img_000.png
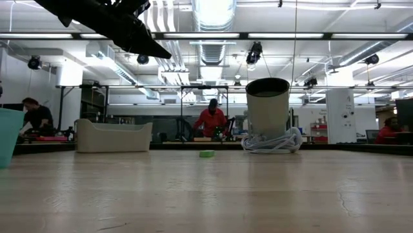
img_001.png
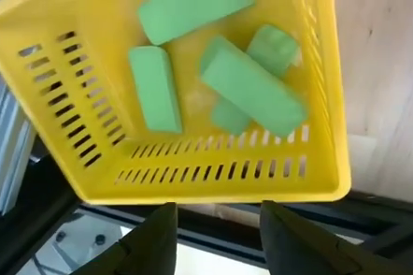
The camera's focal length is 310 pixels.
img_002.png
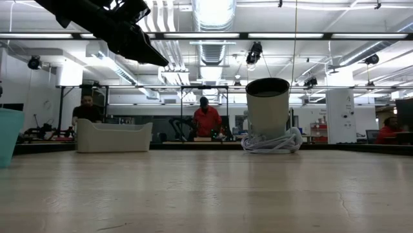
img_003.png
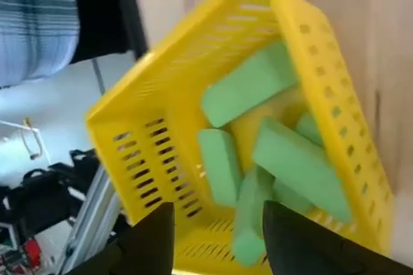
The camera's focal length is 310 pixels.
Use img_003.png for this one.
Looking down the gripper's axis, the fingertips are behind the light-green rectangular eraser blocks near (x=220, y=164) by 79 mm.
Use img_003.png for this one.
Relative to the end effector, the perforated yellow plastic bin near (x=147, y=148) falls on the left.
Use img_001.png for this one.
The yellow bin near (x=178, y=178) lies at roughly 174 mm from the camera.
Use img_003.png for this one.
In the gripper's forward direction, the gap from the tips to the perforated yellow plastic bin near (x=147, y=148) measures 106 mm.
